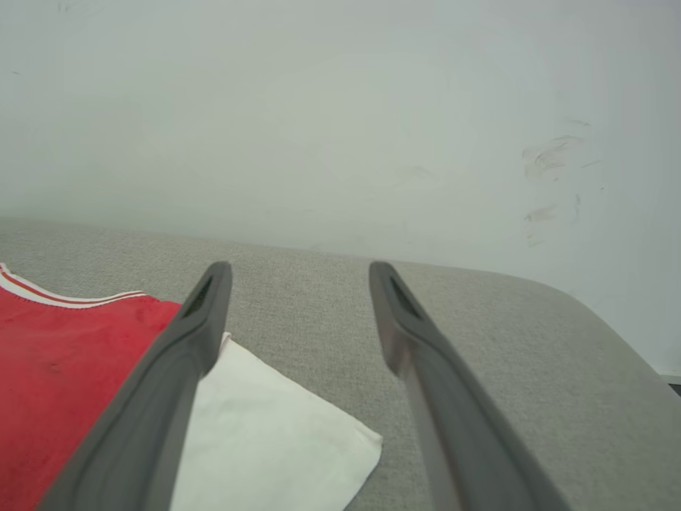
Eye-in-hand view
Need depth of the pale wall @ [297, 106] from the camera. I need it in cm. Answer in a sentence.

In camera coordinates, the pale wall @ [297, 106] has a depth of 50.4 cm.

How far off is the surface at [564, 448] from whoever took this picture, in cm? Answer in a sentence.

The estimated depth of the surface at [564, 448] from the camera is 23.3 cm.

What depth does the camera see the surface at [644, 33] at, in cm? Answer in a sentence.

The surface at [644, 33] lies at roughly 47.9 cm from the camera.

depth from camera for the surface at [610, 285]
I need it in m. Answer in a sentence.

Looking through the camera, the surface at [610, 285] is about 0.668 m away.

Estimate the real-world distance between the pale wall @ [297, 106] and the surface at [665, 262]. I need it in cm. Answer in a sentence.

The distance from the pale wall @ [297, 106] to the surface at [665, 262] is 68.4 cm.

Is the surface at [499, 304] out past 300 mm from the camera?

yes

